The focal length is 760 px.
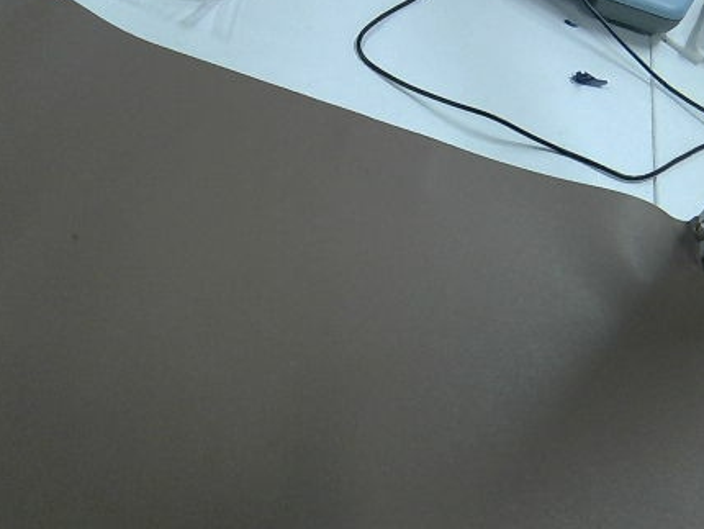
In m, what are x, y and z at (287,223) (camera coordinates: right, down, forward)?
(-0.026, -0.016, 0.304)

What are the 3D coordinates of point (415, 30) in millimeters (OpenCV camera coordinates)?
(43, -158, 515)

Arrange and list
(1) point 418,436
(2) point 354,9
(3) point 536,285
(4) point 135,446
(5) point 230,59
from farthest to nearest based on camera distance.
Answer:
(2) point 354,9, (5) point 230,59, (3) point 536,285, (1) point 418,436, (4) point 135,446

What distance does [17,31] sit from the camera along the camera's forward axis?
12.74 inches

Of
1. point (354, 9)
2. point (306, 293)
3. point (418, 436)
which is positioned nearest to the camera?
point (418, 436)

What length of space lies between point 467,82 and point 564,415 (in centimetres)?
27.8

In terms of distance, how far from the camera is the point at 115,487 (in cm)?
23.0

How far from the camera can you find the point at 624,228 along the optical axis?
1.151ft

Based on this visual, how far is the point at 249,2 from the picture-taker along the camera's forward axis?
0.480 metres

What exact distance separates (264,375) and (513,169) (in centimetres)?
16.3

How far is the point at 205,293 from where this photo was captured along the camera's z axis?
0.276 metres

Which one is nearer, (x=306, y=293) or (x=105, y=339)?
(x=105, y=339)

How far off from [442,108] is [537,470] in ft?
0.853

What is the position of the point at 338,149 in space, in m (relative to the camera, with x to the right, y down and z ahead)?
(-0.006, -0.050, 0.333)

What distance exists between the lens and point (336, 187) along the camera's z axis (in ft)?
1.053

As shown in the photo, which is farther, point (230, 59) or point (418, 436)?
point (230, 59)

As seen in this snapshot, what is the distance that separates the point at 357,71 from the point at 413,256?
0.649 ft

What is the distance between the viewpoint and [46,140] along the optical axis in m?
0.296

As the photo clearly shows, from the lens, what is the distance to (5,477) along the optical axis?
0.224 m

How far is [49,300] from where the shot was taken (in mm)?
259

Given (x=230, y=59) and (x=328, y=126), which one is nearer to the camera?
(x=328, y=126)

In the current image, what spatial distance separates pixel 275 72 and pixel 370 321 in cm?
20.3

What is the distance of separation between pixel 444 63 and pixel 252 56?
0.136m
